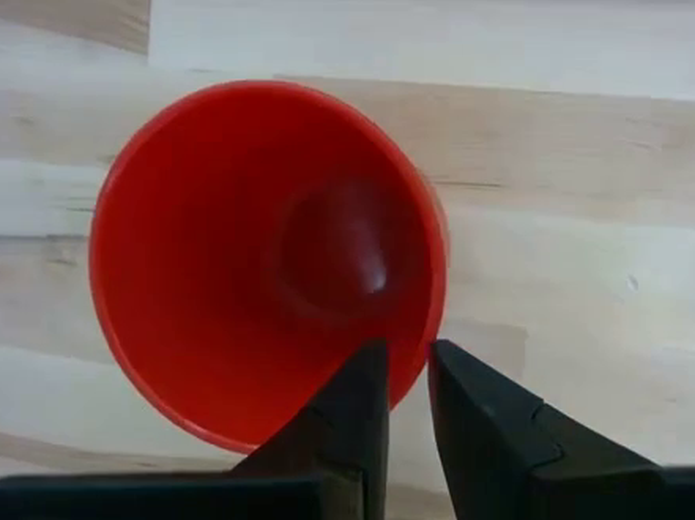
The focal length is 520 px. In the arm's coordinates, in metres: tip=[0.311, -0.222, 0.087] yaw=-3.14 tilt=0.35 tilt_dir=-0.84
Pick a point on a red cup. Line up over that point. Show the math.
Red cup: pixel (267, 240)
Going straight down, the gripper lands at: (454, 296)
Gap right in the picture ≈ -0.064 m
Gap up in the picture ≈ 0.022 m
Picture right, in the arm's axes = (cos(yaw), sin(yaw)) = (cos(-3.14), sin(-3.14)) = (-1.000, -0.002)
Picture up, in the arm's axes = (-sin(yaw), cos(yaw)) = (0.002, -1.000)
Move = gap right × picture right + gap up × picture up = -0.064 × (-1.000, -0.002) + 0.022 × (0.002, -1.000) = (0.064, -0.022) m
Goal = tip + move = (0.311, -0.222) + (0.064, -0.022) = (0.375, -0.244) m
Distance to move = √(0.064² + (-0.022)²) = 0.068 m
Lined up to begin with (within 0.02 m)? 0.068 ≥ 0.02, so no
